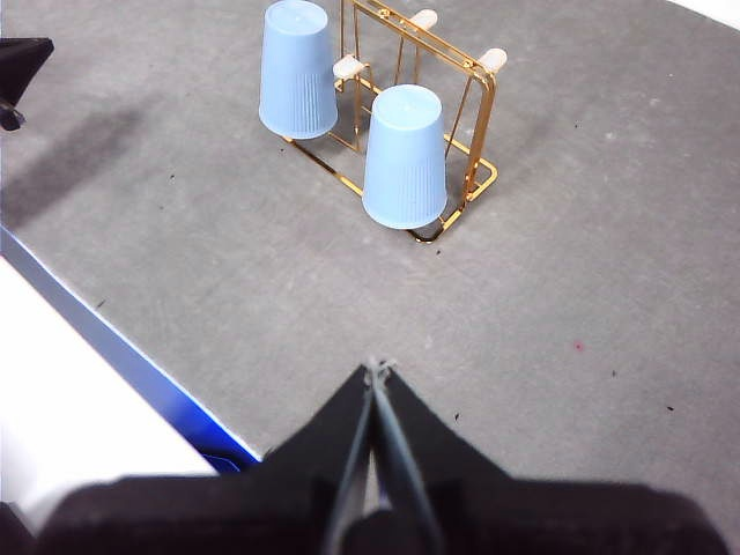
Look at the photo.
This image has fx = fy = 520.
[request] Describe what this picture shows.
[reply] Seen from above a dark gripper, two light blue cups hang upside down on a gold wire rack standing on a grey surface, with a white and blue object at the lower left.
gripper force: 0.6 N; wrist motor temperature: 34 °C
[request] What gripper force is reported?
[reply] 0.6 N
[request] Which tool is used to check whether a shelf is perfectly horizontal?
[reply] A spirit level
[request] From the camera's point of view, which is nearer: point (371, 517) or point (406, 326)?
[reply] Point (371, 517).
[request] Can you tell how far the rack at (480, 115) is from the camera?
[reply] Around 43.3 centimeters.
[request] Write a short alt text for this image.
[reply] Two pale blue cups on a gold wire stand, viewed from a gripper's camera.
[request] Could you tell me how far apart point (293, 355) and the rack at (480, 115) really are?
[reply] Around 26.4 centimeters.
